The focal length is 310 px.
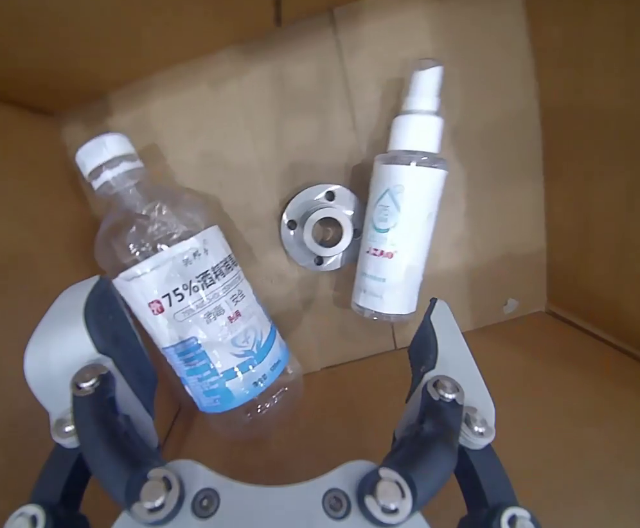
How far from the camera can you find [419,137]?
178 mm

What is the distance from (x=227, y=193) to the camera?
0.20m

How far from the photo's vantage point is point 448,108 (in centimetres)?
20.3

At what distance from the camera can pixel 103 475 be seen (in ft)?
0.18

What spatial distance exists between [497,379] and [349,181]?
15.1 centimetres

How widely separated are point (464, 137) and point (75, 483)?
248 millimetres

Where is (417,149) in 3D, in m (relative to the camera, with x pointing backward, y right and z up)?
(-0.179, 0.052, 0.062)

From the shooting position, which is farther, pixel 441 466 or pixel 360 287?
pixel 360 287

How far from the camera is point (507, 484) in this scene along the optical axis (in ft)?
0.24

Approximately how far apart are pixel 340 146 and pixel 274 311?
119 mm

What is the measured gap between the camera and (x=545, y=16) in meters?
0.18

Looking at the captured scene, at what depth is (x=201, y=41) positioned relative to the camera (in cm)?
16.5

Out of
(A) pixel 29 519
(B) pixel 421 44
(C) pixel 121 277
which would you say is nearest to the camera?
(A) pixel 29 519

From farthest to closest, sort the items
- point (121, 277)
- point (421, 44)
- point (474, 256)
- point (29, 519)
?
point (474, 256)
point (421, 44)
point (121, 277)
point (29, 519)

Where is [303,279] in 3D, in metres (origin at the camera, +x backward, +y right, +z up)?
(-0.217, -0.012, -0.011)

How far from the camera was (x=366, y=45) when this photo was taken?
189 mm

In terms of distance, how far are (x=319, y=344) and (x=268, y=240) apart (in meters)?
0.09

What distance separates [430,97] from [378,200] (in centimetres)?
6.0

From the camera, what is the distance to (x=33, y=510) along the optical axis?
0.168 ft

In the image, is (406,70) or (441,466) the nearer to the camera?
(441,466)

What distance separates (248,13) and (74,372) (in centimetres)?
18.3

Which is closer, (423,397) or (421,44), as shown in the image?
(423,397)

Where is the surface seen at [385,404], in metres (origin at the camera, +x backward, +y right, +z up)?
(-0.192, 0.041, -0.088)
